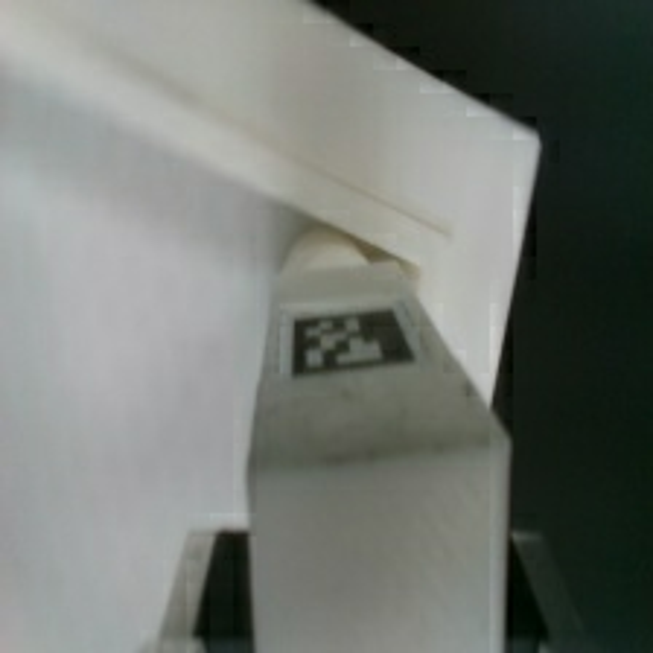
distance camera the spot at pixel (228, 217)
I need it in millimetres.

142 millimetres.

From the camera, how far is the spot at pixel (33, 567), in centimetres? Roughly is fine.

15 centimetres.

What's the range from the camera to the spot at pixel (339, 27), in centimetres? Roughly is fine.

12 centimetres.

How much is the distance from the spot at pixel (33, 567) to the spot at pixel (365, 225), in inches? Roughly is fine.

5 inches.

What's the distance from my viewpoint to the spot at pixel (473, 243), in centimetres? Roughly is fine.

13 centimetres.

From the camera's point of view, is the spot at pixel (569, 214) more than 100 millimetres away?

Yes.

